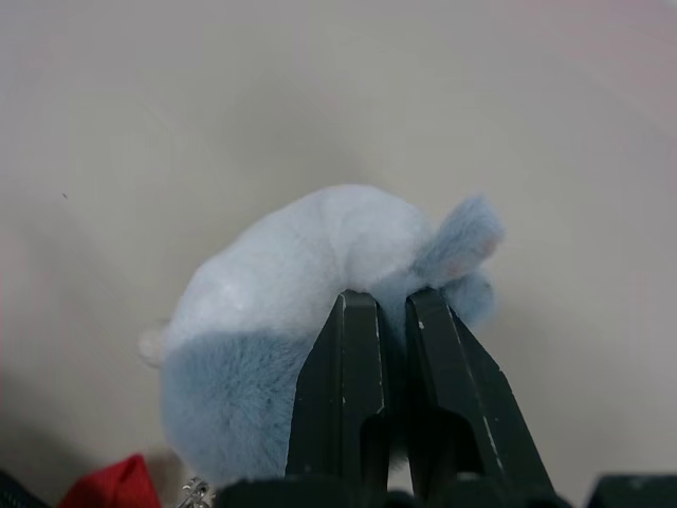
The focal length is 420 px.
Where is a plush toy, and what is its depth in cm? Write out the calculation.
Location: (234, 346)
Edge pixels: (165, 430), (429, 223)
Apparent span = √((429 - 165)² + (430 - 223)²) = 335 px
Actual span ≈ 8.1 cm
Distance from the camera = focal length × actual span / apparent span = 420 × 8.1 / 335 = 10.2 cm
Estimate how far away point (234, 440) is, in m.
0.092
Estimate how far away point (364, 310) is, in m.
0.082
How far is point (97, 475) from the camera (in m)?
0.133
